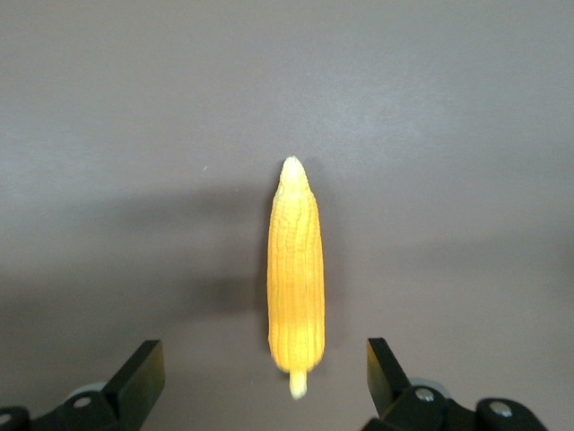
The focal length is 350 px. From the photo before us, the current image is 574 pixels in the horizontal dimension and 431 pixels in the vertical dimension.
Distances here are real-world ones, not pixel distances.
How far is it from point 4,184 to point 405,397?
360 millimetres

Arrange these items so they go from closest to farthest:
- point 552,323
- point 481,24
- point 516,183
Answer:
point 481,24, point 516,183, point 552,323

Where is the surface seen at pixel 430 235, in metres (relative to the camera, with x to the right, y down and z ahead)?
(0.125, 0.017, 0.307)

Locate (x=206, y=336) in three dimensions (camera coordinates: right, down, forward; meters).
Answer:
(-0.078, 0.112, 0.325)

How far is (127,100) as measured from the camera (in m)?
0.291

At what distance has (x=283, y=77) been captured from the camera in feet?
0.941

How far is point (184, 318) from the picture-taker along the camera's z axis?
1.058ft

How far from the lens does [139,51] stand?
0.935 ft

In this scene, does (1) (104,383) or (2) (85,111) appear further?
(1) (104,383)

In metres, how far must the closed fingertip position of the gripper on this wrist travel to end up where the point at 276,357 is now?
0.137

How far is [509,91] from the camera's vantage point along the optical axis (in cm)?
28.6

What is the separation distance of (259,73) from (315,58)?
47 mm

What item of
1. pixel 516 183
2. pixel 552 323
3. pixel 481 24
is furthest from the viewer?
pixel 552 323

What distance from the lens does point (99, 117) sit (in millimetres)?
294

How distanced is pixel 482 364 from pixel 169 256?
311 millimetres

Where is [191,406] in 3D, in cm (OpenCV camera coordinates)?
(-9.6, 18.5, 33.7)

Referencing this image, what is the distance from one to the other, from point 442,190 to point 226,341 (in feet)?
0.784

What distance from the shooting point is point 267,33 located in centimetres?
28.1

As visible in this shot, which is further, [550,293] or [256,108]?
[550,293]

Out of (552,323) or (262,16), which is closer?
(262,16)

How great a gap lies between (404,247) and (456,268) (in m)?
0.052

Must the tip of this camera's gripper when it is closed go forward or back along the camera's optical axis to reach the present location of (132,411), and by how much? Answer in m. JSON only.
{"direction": "back", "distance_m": 0.045}

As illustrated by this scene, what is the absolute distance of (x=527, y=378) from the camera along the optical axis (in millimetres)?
328

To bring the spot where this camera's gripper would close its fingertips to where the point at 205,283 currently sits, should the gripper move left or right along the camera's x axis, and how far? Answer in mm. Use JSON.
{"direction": "left", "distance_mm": 65}

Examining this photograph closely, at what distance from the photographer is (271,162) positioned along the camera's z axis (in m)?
0.298

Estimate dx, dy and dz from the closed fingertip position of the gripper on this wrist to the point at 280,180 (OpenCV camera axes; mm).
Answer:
(4, -89, 116)

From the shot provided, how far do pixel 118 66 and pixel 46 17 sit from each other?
6.8 centimetres
